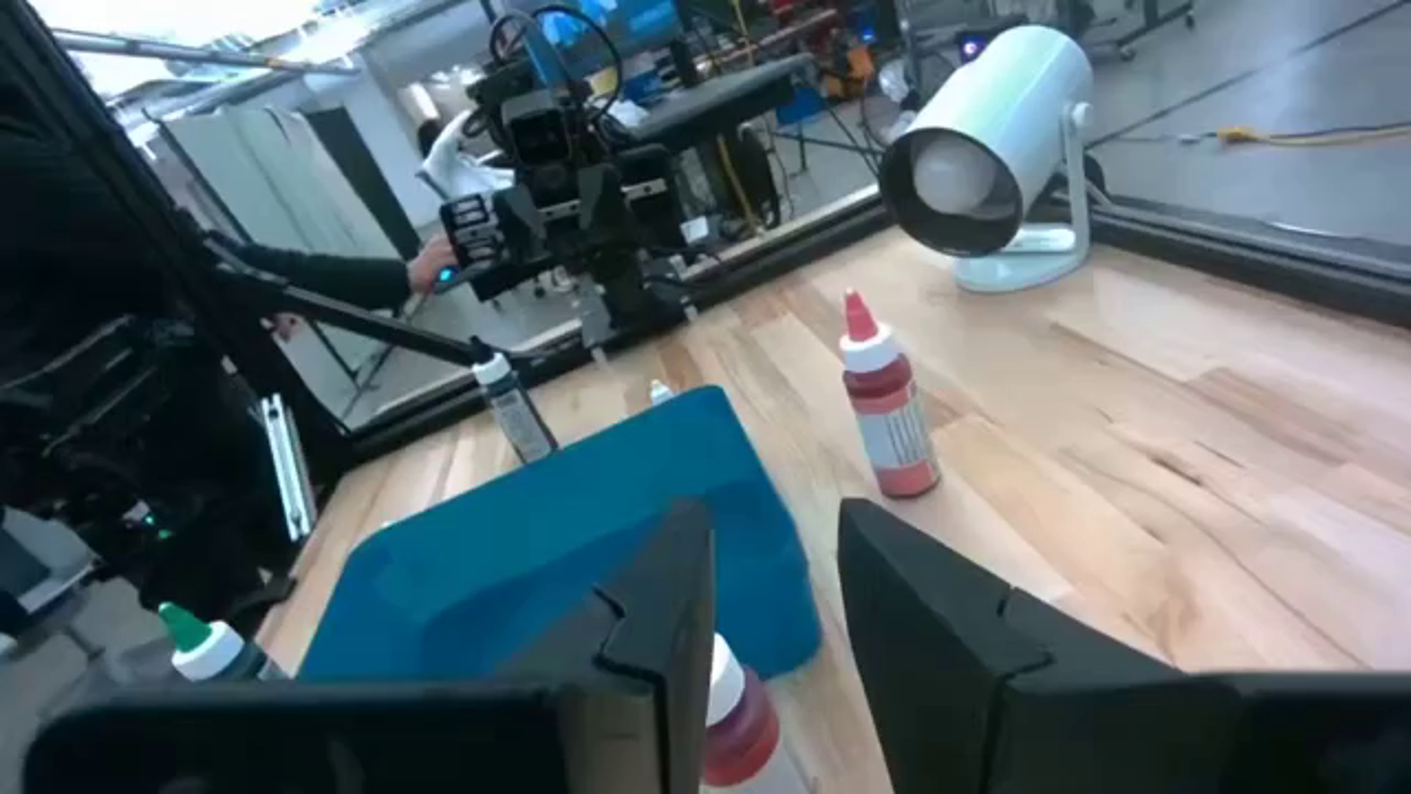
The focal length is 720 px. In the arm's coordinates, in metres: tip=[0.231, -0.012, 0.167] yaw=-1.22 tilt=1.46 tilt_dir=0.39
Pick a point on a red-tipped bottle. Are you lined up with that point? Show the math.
Red-tipped bottle: at (878, 382)
Going straight down, the gripper lands: below the picture
Error right in the picture ≈ 0.040 m
Error up in the picture ≈ 0.235 m
Picture right, in the arm's axes = (cos(yaw), sin(yaw)) = (cos(-1.22), sin(-1.22)) = (0.344, -0.939)
Picture up, in the arm's axes = (-sin(yaw), cos(yaw)) = (0.939, 0.344)
Move = error right * picture right + error up * picture up = 0.040 * (0.344, -0.939) + 0.235 * (0.939, 0.344) = (0.234, 0.043) m
Target = tip + move = (0.231, -0.012) + (0.234, 0.043) = (0.465, 0.031) m
Length of the move = sqrt(0.234^2 + 0.043^2) = 0.238 m
Lined up (within 0.02 m)? 0.238 >= 0.02, so no
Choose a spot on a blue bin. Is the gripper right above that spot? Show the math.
Blue bin: at (464, 581)
Going straight down, the gripper lands: below the picture
Error right in the picture ≈ -0.246 m
Error up in the picture ≈ 0.272 m
Picture right, in the arm's axes = (cos(yaw), sin(yaw)) = (cos(-1.22), sin(-1.22)) = (0.344, -0.939)
Picture up, in the arm's axes = (-sin(yaw), cos(yaw)) = (0.939, 0.344)
Move = error right * picture right + error up * picture up = -0.246 * (0.344, -0.939) + 0.272 * (0.939, 0.344) = (0.171, 0.325) m
Target = tip + move = (0.231, -0.012) + (0.171, 0.325) = (0.402, 0.313) m
Length of the move = sqrt(0.171^2 + 0.325^2) = 0.367 m
Lined up (within 0.02 m)? 0.367 >= 0.02, so no
